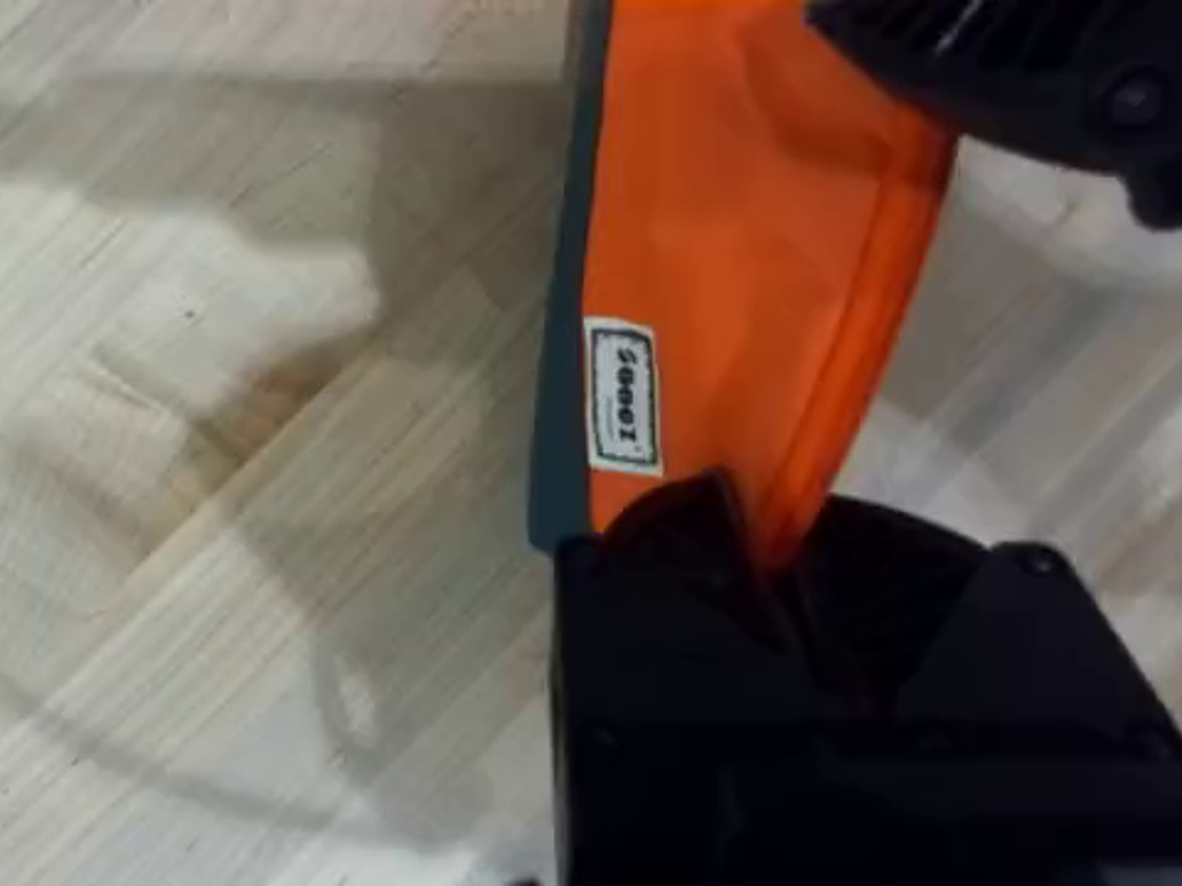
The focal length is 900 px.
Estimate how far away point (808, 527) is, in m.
0.176
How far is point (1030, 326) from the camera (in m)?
0.295
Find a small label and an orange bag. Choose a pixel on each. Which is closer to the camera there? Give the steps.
Small label: at (624, 367), depth ≈ 20.9 cm
Orange bag: at (754, 200), depth ≈ 17.7 cm
Compare the depths: 17.7 < 20.9
Closer: orange bag
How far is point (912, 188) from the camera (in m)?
0.168
